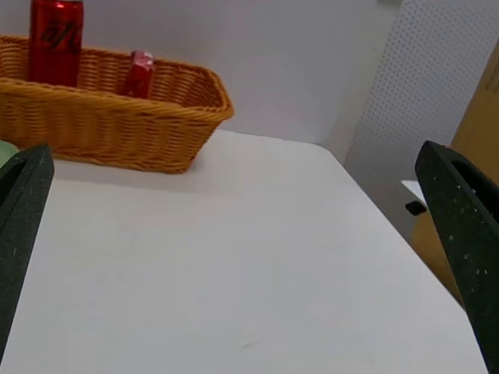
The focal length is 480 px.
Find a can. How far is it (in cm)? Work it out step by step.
Location: (56, 38)
Edge pixels: (29, 35), (81, 39)
Apparent size = √((81 - 29)² + (39 - 35)²) = 52 px
Real size ≈ 5.3 cm
Depth = focal length × real size / apparent size = 480 × 5.3 / 52 = 48.9 cm
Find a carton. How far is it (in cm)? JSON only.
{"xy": [138, 73], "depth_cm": 56.1}
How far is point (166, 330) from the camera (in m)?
0.302
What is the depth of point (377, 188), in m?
1.506
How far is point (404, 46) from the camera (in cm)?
130.6
